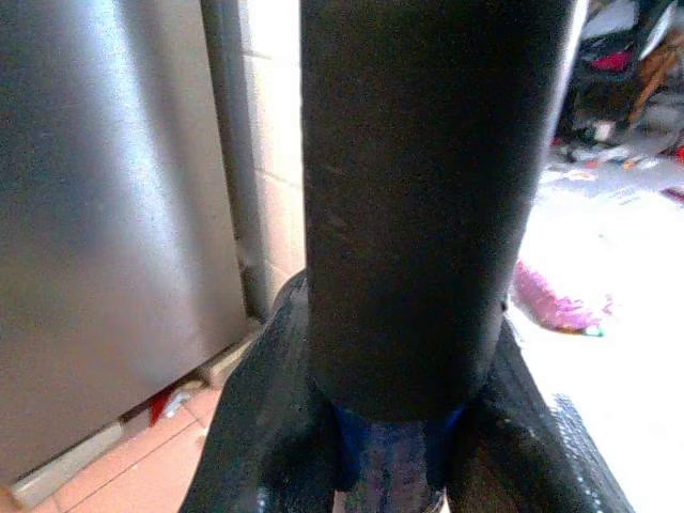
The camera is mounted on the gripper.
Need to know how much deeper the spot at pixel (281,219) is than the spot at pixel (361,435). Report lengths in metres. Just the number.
0.863
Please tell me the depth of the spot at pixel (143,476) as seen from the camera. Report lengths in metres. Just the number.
0.851
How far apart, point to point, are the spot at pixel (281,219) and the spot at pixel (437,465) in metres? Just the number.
0.877
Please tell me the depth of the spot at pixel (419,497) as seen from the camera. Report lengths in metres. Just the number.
0.071
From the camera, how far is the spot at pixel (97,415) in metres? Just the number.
0.825
